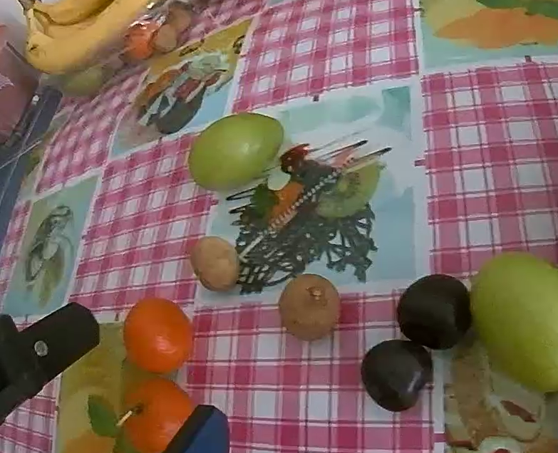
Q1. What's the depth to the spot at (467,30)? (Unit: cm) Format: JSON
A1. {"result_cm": 22.5}

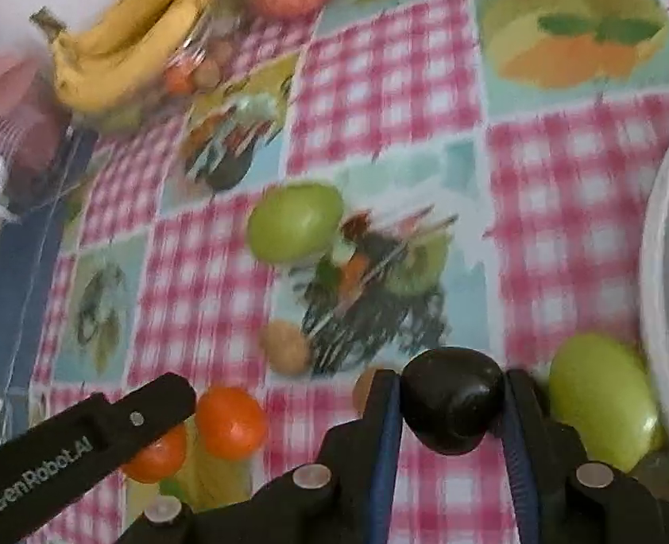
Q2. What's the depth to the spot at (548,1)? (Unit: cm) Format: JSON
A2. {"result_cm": 24.0}

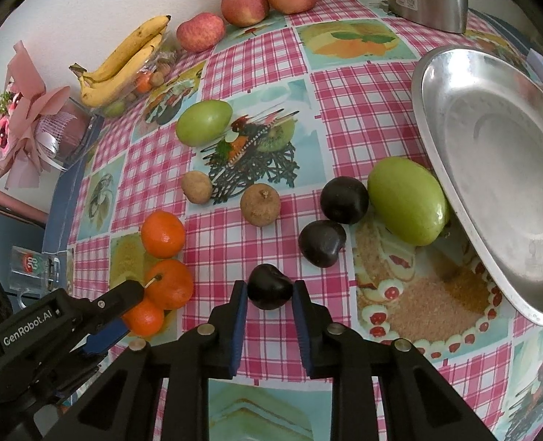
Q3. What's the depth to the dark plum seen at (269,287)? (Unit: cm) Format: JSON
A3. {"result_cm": 11.7}

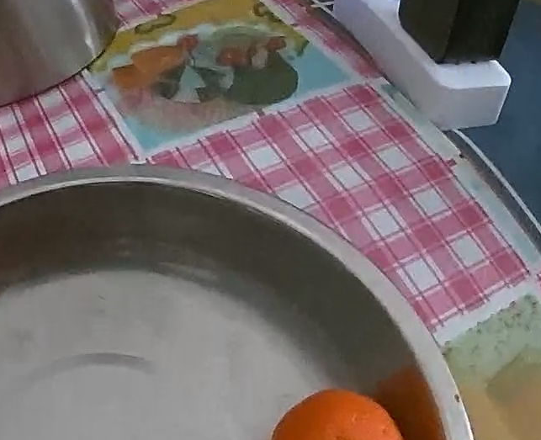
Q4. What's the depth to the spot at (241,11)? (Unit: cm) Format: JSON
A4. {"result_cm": 30.1}

